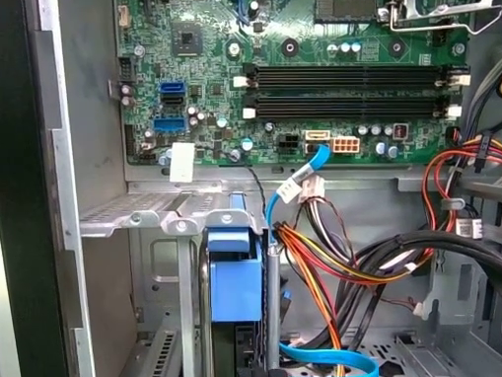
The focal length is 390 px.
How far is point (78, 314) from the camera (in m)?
0.154
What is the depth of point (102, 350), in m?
0.231
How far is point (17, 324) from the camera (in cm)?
14.7
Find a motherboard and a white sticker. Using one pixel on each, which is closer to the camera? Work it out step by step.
Motherboard: at (257, 77), depth ≈ 27.1 cm
White sticker: at (182, 151), depth ≈ 23.1 cm
Compare the depths: 23.1 < 27.1
Closer: white sticker
